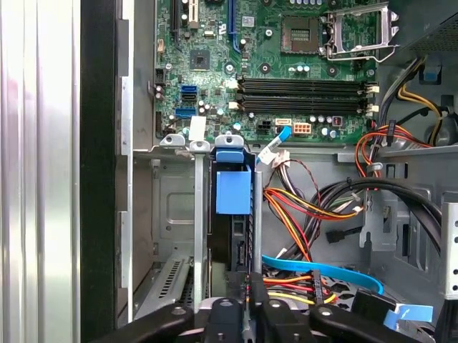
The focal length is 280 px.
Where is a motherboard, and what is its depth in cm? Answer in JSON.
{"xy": [242, 63], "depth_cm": 31.4}
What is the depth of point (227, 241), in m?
0.179
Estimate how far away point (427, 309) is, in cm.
14.0
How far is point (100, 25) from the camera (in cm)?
15.3
